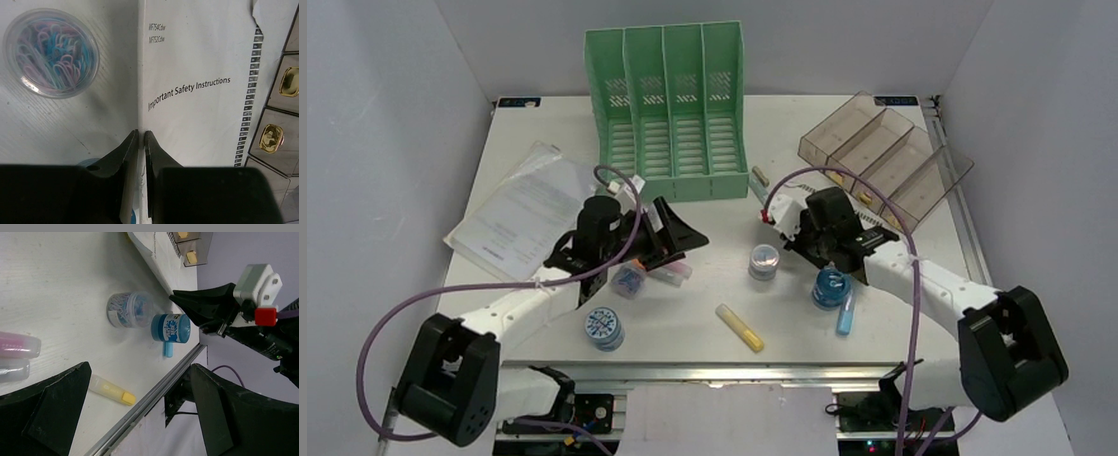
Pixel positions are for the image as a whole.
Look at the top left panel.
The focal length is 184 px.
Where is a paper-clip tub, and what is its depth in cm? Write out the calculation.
Position in the image: (50, 52)
Edges: (33, 91), (68, 14)
Size in pixels = √((68 − 33)² + (91 − 14)²) = 85 px
Real size ≈ 5.8 cm
Depth = focal length × real size / size in pixels = 184 × 5.8 / 85 = 12.6 cm
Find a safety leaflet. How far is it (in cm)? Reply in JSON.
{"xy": [196, 70], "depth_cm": 21.7}
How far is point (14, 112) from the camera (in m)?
0.168
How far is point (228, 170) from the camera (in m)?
0.033
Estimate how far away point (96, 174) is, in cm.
6.4
